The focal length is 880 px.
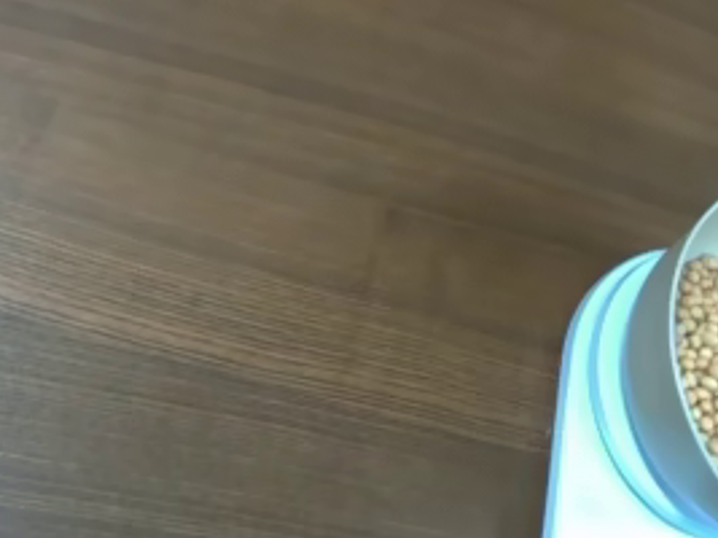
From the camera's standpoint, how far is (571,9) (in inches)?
20.12

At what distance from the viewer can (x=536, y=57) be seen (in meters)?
0.492

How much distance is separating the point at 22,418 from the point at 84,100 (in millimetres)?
146

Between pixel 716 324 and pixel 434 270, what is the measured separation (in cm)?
13.6

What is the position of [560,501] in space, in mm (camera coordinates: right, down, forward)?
(91, 104, 391)

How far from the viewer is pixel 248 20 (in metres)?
0.444

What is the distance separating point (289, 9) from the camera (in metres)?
0.453

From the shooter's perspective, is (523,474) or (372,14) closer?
(523,474)

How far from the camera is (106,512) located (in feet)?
1.165

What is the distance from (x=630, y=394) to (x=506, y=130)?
0.166m

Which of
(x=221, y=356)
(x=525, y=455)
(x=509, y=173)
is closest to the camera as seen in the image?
(x=221, y=356)

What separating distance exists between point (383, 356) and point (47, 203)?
16.5cm

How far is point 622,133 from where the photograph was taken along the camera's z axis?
1.617 ft

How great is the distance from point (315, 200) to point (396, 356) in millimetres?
84

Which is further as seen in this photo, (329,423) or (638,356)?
(329,423)

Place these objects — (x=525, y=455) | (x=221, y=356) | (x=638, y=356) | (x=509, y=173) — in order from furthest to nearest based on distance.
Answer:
(x=509, y=173) > (x=525, y=455) > (x=221, y=356) > (x=638, y=356)

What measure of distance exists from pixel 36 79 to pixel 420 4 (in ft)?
0.676

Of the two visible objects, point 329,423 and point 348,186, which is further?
point 348,186

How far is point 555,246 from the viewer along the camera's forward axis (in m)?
0.456

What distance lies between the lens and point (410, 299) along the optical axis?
422 mm

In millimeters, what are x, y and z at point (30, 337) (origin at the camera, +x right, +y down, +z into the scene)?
(-135, 28, 367)

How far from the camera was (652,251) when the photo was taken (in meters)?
0.443

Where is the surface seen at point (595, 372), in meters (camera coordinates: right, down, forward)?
(0.109, 0.048, 0.400)
